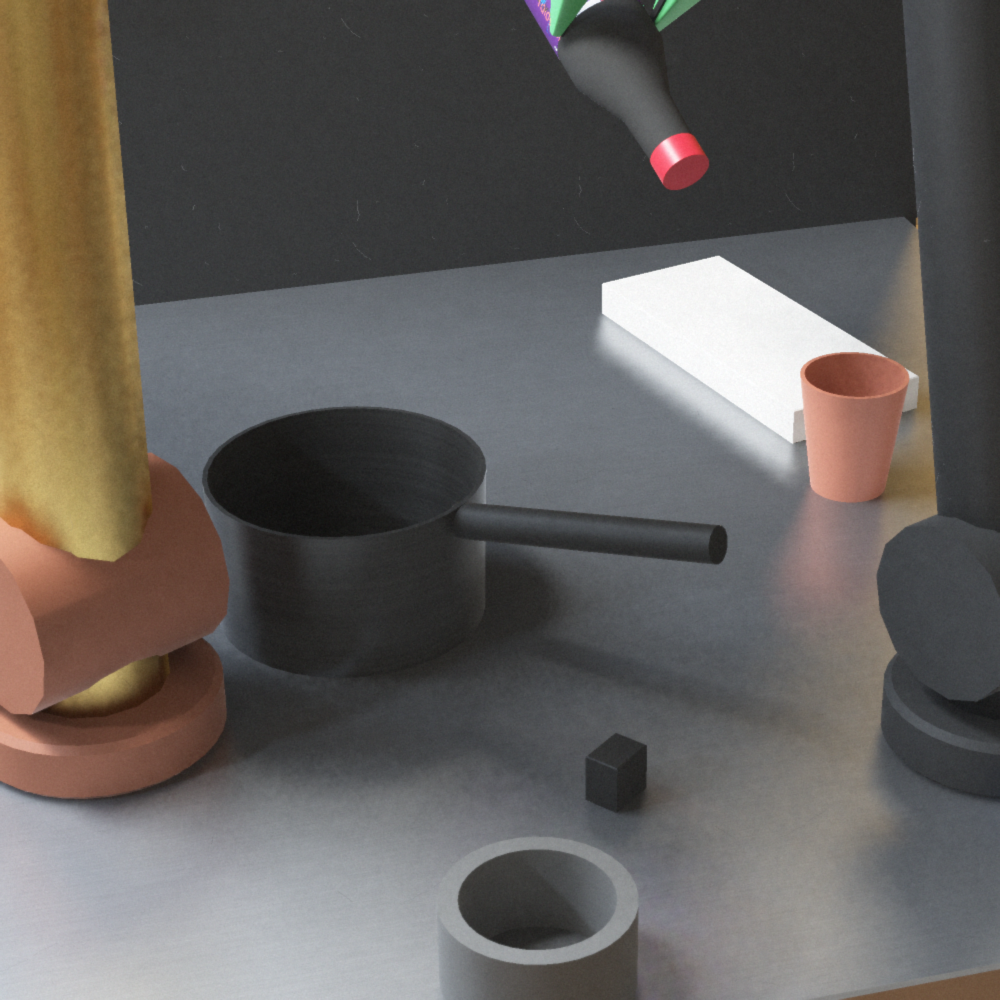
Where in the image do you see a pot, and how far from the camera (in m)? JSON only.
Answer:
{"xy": [390, 574], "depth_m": 1.331}

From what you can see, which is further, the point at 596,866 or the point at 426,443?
the point at 426,443

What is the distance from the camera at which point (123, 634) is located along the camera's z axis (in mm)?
1234

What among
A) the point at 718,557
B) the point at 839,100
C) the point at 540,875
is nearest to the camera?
the point at 540,875

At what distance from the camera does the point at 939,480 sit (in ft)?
4.010

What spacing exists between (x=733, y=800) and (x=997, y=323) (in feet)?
0.959

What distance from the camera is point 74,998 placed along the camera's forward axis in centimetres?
111.7

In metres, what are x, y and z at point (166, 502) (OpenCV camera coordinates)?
(-0.181, 0.001, 1.255)

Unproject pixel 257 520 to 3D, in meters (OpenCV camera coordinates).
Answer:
(-0.153, 0.013, 1.463)

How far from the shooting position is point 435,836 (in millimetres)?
1224

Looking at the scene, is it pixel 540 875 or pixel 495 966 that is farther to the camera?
pixel 540 875

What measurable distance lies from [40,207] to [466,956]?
1.350ft

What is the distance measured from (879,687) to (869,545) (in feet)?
0.543

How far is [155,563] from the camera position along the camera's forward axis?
1239 mm

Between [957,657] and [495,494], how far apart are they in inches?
16.59

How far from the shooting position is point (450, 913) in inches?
43.02

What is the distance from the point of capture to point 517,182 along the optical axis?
1872 millimetres

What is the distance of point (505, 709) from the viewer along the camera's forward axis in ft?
4.358
